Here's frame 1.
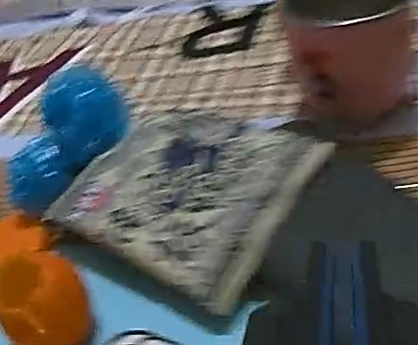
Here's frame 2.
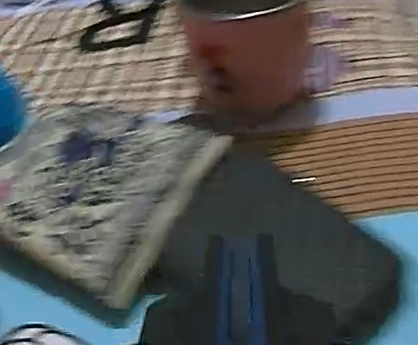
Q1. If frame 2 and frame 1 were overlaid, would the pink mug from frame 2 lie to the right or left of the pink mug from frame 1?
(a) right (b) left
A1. (b) left

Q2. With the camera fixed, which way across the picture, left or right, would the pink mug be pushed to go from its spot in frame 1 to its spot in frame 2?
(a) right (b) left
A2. (b) left

